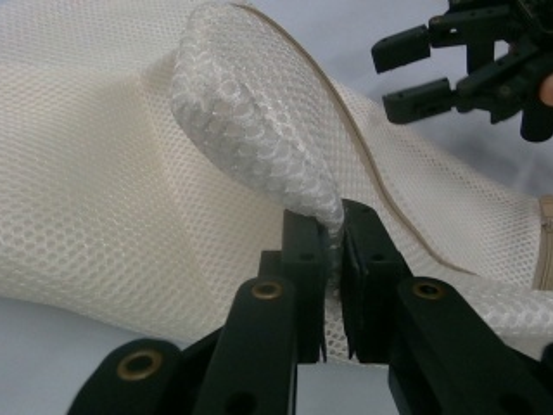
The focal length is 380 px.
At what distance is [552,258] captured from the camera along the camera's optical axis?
0.771ft

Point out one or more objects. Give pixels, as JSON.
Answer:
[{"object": "mesh bag", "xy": [194, 196]}]

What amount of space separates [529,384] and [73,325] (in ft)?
0.593

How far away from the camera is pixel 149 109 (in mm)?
221

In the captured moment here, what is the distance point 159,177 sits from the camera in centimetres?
20.0

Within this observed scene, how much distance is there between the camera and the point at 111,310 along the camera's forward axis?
0.526 feet

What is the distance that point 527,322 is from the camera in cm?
11.6

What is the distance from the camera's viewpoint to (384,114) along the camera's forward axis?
0.880 feet

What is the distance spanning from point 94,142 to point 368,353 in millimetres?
174

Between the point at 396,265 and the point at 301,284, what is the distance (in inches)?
0.79

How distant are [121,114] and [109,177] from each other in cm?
4.4

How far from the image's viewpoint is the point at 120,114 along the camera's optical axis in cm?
21.2

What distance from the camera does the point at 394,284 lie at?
0.252 feet

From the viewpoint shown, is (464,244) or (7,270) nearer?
(7,270)

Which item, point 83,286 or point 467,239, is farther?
point 467,239

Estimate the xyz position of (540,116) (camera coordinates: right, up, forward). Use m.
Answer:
(0.191, 0.066, 0.263)

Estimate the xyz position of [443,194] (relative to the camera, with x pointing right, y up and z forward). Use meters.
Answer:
(0.113, 0.009, 0.250)

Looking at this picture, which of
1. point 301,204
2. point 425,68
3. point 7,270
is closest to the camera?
point 301,204
